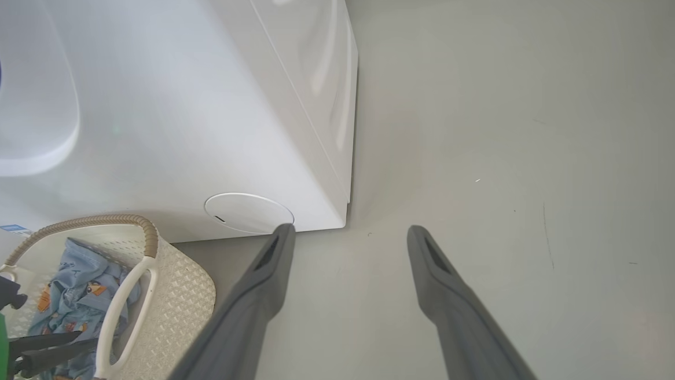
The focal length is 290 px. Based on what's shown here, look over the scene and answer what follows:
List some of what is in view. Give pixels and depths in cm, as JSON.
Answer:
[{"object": "basket", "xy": [180, 291], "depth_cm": 32.5}, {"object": "white washing machine", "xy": [162, 110], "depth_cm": 21.6}]

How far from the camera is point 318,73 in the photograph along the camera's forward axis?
314 millimetres

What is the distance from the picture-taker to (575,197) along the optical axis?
1.035ft

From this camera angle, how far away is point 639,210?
0.939ft

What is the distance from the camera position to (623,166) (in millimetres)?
313

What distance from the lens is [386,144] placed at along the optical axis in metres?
0.44

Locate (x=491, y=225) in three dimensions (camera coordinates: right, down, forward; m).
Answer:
(0.183, 0.042, 0.332)

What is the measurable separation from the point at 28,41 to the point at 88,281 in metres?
0.33

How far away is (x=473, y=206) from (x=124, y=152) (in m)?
0.38

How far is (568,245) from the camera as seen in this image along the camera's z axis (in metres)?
0.29

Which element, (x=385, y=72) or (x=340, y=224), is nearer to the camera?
(x=340, y=224)

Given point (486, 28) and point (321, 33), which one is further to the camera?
point (486, 28)

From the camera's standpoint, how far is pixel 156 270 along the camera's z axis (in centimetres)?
28.8

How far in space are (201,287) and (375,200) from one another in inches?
9.99

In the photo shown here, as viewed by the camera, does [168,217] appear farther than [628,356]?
Yes

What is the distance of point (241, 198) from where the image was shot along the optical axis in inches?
12.43

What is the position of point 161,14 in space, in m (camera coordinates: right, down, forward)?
(-0.101, -0.101, 0.157)

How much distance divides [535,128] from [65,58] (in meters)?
0.49
